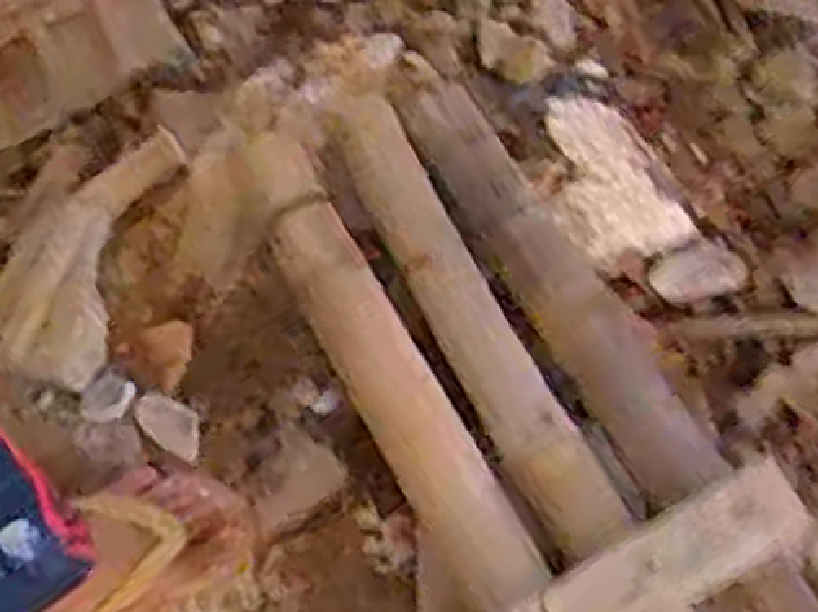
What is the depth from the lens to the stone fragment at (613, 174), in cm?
109.4
